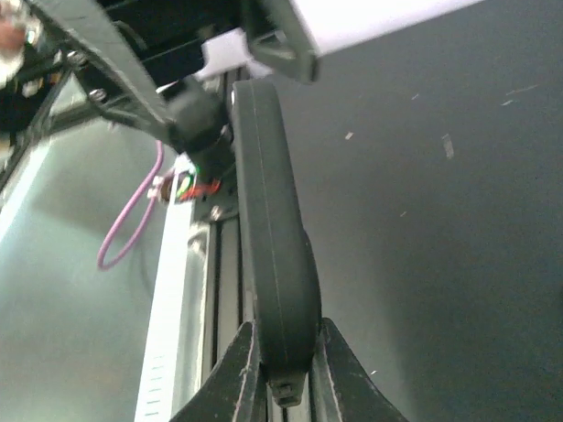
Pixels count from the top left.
farther from camera (the point at [339, 137] vs the point at [181, 329]) = point at [339, 137]
measured depth of the point at [539, 338] (cm) = 28.8
the point at [20, 372] depth estimate (cm) = 42.1
the point at [339, 137] → the point at [203, 298] length (cm) = 28.6
nearest pick (the point at [203, 298], the point at [191, 381]) = point at [191, 381]
